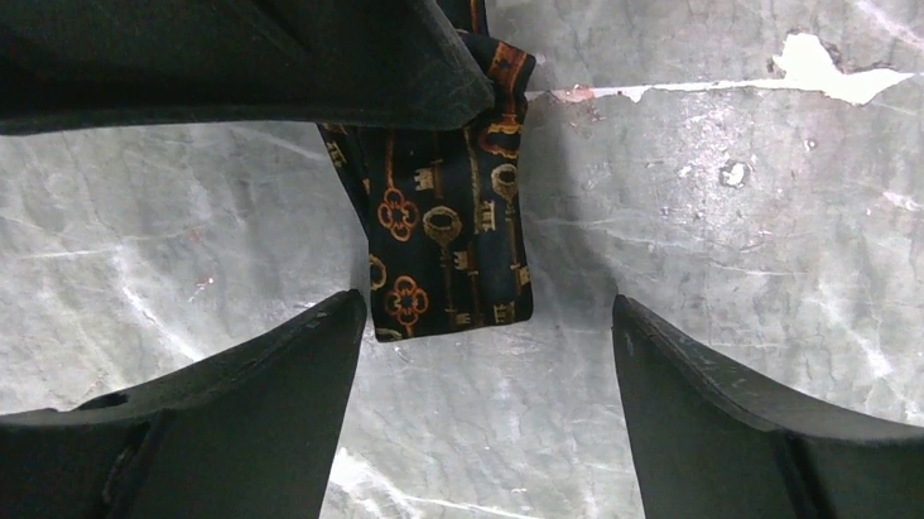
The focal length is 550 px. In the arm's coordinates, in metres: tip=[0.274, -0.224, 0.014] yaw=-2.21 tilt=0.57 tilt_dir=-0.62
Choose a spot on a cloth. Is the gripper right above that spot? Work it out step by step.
Cloth: pixel (429, 182)
Where the gripper would land: (486, 307)
Error right in the picture: about -0.013 m
Error up in the picture: about 0.036 m
Picture right, in the arm's axes = (cos(yaw), sin(yaw)) = (cos(-2.21), sin(-2.21)) = (-0.597, -0.803)
Picture up, in the arm's axes = (-sin(yaw), cos(yaw)) = (0.803, -0.597)
Move = error right * picture right + error up * picture up = -0.013 * (-0.597, -0.803) + 0.036 * (0.803, -0.597) = (0.037, -0.011) m
New position = tip + move = (0.274, -0.224) + (0.037, -0.011) = (0.311, -0.235) m
Length of the move = sqrt(0.037^2 + (-0.011)^2) = 0.039 m
Lined up (within 0.02 m)? 0.039 >= 0.02, so no
